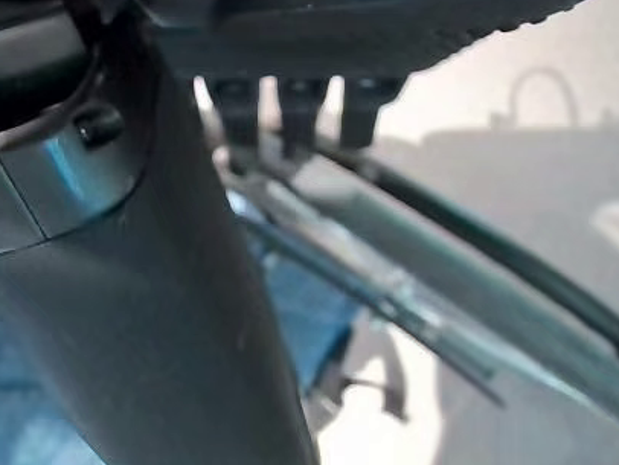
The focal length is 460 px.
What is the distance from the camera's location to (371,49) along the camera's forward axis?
2.76 inches

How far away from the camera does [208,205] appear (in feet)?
0.229

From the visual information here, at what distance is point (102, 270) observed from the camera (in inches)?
2.38

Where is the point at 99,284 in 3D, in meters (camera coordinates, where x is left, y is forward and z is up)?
(0.029, 0.061, -0.007)

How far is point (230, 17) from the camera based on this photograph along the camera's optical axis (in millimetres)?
63

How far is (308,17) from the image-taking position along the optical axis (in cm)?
6.2

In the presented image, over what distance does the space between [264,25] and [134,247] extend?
0.117 feet

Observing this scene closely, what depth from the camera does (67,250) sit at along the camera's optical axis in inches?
2.26

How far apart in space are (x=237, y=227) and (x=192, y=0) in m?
0.036

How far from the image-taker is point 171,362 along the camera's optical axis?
0.071m

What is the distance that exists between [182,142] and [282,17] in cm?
2.2

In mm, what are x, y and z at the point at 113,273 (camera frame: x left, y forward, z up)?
(27, 61, -6)

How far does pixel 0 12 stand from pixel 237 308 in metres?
0.052

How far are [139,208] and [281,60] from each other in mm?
34

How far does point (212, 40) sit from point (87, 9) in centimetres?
2.0

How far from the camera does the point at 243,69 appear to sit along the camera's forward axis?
0.254 feet

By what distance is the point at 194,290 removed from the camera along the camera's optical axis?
6.9 cm

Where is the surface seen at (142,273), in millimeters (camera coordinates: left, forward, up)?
(23, 63, -6)
